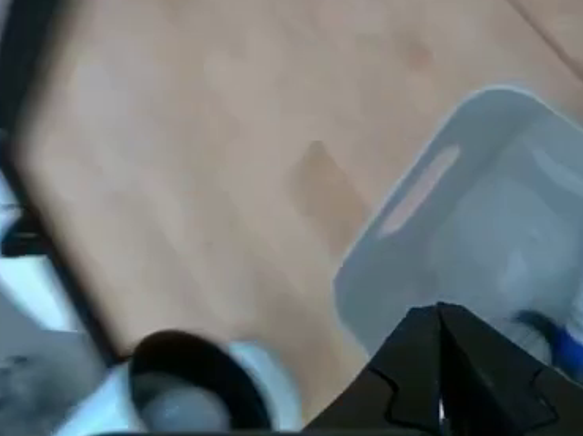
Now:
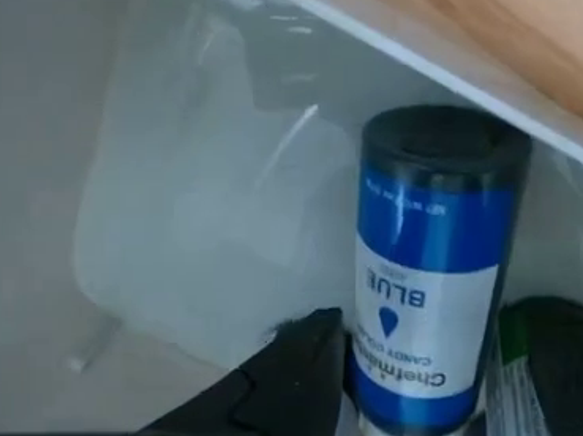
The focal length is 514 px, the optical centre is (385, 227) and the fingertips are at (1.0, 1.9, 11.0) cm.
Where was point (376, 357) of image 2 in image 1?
[579, 323]
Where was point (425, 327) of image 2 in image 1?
out of view
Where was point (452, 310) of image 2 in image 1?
out of view
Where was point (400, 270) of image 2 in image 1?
out of view
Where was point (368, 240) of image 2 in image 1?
out of view
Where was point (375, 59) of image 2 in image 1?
out of view
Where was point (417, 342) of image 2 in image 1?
out of view
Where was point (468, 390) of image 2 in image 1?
out of view
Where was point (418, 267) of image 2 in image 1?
out of view
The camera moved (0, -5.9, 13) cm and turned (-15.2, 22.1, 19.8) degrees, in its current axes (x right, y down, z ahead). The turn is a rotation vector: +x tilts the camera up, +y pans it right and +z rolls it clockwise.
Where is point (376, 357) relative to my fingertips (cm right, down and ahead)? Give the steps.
Match in image 1: (579, 323)
Lens distortion: small
With the camera's turn undone = (579, 323) rotated by (15.2, -22.1, -19.8) degrees = (371, 151)
Disparity in y = 151 − 357 = -206 px
Pixels from centre = 151 − 227 = -76 px
Depth = (focal length × move down − pixels from centre × move ahead) ÷ disparity = (514 × (-5.9) − (-76) × 13) ÷ (-206) = (-3032.6 − (-988)) ÷ (-206) = -2044.6 ÷ (-206) = 9.9 cm
Right of the camera = (x − centre x) × depth ÷ focal length = (376 − 385) × 9.9 ÷ 514 = -0.2 cm
Down from the camera = (y − centre y) × depth ÷ focal length = (357 − 227) × 9.9 ÷ 514 = 2.5 cm
From the fingertips = (right, down, depth) − fingertips = (-0.2, 2.5, 9.9) − (1.0, 1.9, 11.0) = (-1.2, 0.6, -1.1) cm
Between the fingers? yes
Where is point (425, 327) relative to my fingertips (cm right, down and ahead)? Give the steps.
Match in image 1: out of view, so can't triangulate
Depth ≈ 9.2 cm
Right of the camera = (x − centre x) × depth ÷ focal length = (425 − 385) × 9.2 ÷ 514 = 0.7 cm
Down from the camera = (y − centre y) × depth ÷ focal length = (327 − 227) × 9.2 ÷ 514 = 1.8 cm
From the fingertips = (right, down, depth) − fingertips = (0.7, 1.8, 9.2) − (1.0, 1.9, 11.0) = (-0.3, -0.1, -1.8) cm
Between the fingers? yes
